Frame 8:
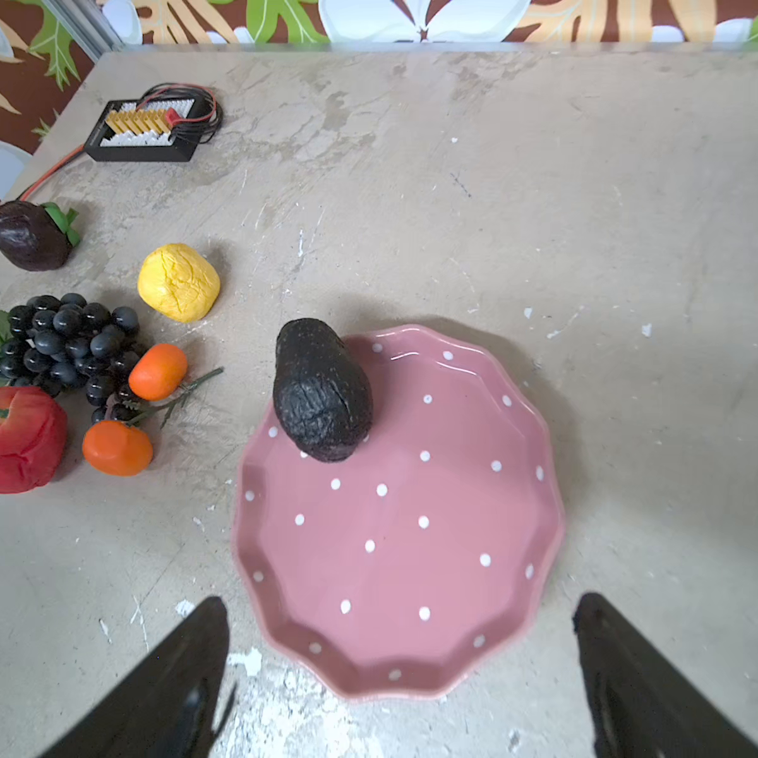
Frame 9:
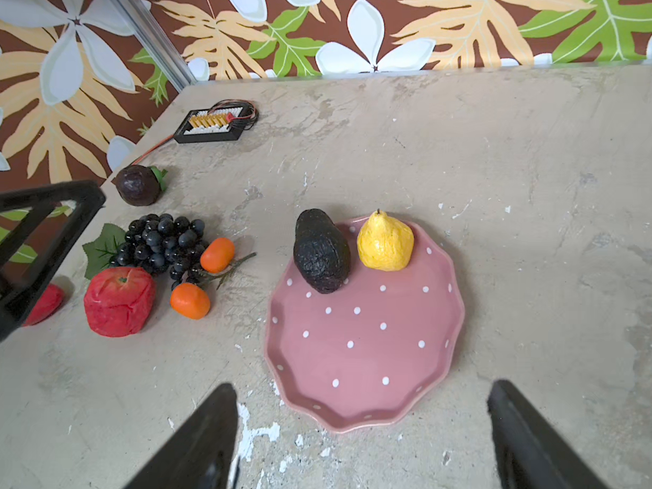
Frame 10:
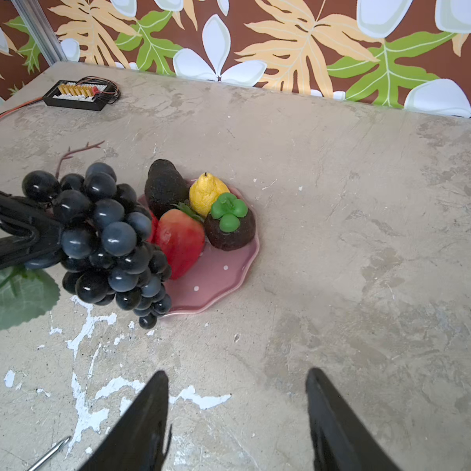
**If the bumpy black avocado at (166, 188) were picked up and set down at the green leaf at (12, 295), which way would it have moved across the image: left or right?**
Left.

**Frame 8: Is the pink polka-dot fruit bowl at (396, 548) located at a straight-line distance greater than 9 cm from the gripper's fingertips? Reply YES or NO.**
YES.

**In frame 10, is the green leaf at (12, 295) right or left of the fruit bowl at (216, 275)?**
Left.

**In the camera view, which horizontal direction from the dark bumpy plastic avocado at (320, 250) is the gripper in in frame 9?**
Right.

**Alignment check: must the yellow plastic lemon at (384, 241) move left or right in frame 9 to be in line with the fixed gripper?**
Left.

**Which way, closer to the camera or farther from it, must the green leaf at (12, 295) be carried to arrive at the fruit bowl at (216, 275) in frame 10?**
Farther.

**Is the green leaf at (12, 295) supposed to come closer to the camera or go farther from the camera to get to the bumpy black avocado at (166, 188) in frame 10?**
Farther.

